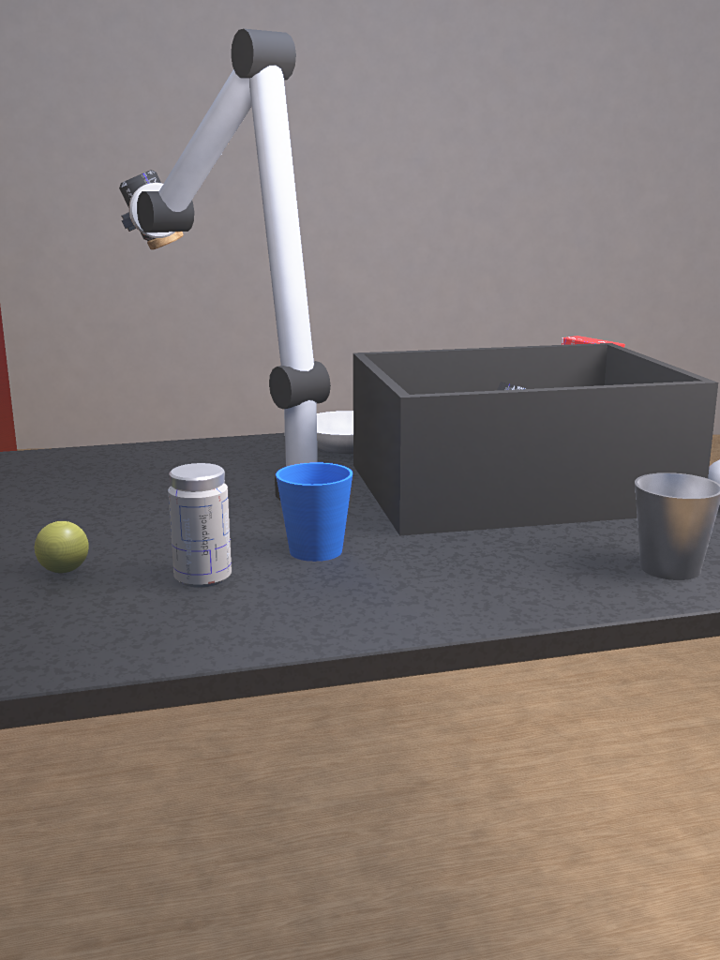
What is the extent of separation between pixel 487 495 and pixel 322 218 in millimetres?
3192

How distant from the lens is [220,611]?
963mm

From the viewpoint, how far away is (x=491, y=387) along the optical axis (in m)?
1.435

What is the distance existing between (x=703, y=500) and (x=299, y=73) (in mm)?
3463

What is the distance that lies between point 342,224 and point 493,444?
125.42 inches

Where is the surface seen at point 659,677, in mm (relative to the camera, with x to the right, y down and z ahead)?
(731, 482, 2356)

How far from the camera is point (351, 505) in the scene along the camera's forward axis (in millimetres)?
1269

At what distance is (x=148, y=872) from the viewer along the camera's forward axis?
5.592 feet

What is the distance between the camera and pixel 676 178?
4.176 meters

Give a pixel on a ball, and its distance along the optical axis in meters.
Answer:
[61, 547], 1.028 meters

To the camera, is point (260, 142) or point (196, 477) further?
point (260, 142)

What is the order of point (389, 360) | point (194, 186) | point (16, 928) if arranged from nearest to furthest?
point (194, 186), point (389, 360), point (16, 928)

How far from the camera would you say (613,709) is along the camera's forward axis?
2217mm

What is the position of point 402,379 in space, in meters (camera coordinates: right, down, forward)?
(0.062, -0.147, 1.405)

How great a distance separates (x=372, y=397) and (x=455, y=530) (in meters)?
0.219

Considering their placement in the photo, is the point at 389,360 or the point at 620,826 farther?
the point at 620,826

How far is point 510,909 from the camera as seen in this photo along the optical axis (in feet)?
5.295

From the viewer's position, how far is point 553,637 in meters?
0.921
